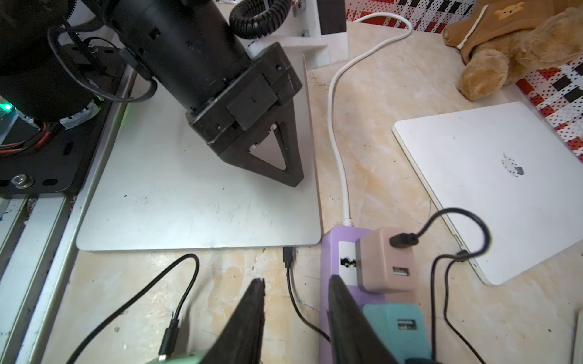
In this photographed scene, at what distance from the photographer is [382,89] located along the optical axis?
0.359 m

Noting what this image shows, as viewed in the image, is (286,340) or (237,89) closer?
(237,89)

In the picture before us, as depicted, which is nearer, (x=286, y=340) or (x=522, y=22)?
(x=286, y=340)

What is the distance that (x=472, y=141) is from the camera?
1.030 ft

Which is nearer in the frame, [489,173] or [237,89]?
[237,89]

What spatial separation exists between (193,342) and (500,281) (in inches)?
12.05

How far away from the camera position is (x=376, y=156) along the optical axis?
0.930ft

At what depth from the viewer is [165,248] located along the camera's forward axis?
18.2 cm

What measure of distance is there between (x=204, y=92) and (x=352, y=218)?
0.189 m

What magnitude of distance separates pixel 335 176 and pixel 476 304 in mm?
193

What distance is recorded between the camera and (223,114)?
109 millimetres

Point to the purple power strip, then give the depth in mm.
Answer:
(332,249), 186 mm

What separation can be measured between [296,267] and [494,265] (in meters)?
0.219

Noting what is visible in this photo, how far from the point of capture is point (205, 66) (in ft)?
0.388

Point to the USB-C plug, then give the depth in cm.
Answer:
[287,254], 19.8 cm

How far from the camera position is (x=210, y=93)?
0.407ft

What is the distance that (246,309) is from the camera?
0.255ft

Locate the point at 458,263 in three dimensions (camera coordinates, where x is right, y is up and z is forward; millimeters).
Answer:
(188, -90, 232)

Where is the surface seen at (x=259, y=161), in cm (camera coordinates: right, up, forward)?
(-2.6, 1.3, 15.8)
